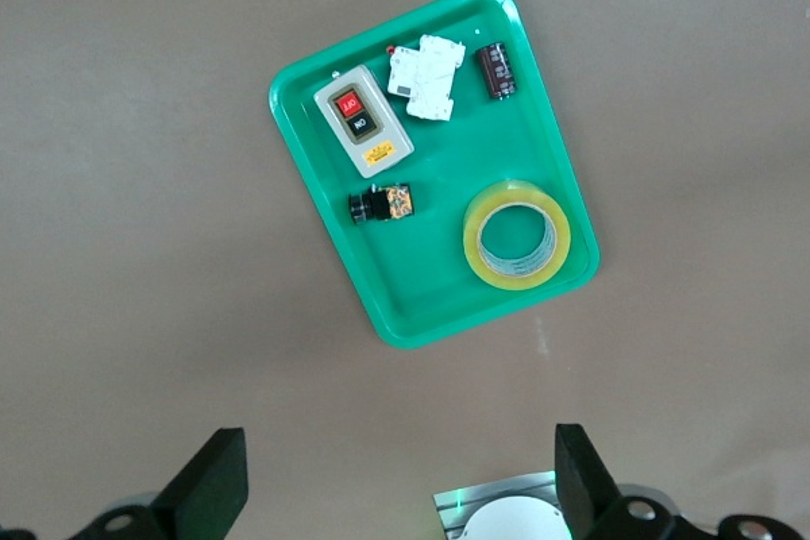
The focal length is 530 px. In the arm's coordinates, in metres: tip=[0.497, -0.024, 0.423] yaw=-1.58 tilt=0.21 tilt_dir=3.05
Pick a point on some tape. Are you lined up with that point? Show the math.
Tape: pixel (520, 273)
Going straight down, the gripper lands at: (432, 179)
Error right in the image ≈ 0.093 m
Error up in the image ≈ -0.098 m
Image right, in the arm's axes = (cos(yaw), sin(yaw)) = (cos(-1.58), sin(-1.58)) = (-0.009, -1.000)
Image up, in the arm's axes = (-sin(yaw), cos(yaw)) = (1.000, -0.009)
Move = error right · image right + error up · image up = 0.093 · (-0.009, -1.000) + (-0.098) · (1.000, -0.009) = (-0.099, -0.092) m
Target = tip + move = (0.497, -0.024) + (-0.099, -0.092) = (0.398, -0.116) m
Distance to move = √((-0.099)² + (-0.092)²) = 0.135 m
Lined up (within 0.02 m)? 0.135 ≥ 0.02, so no
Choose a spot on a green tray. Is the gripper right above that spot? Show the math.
Green tray: pixel (421, 293)
Going straight down, the gripper lands at: (432, 179)
Error right in the image ≈ -0.016 m
Error up in the image ≈ -0.133 m
Image right, in the arm's axes = (cos(yaw), sin(yaw)) = (cos(-1.58), sin(-1.58)) = (-0.009, -1.000)
Image up, in the arm's axes = (-sin(yaw), cos(yaw)) = (1.000, -0.009)
Move = error right · image right + error up · image up = -0.016 · (-0.009, -1.000) + (-0.133) · (1.000, -0.009) = (-0.133, 0.017) m
Target = tip + move = (0.497, -0.024) + (-0.133, 0.017) = (0.364, -0.007) m
Distance to move = √((-0.133)² + 0.017²) = 0.134 m
Lined up (within 0.02 m)? 0.134 ≥ 0.02, so no
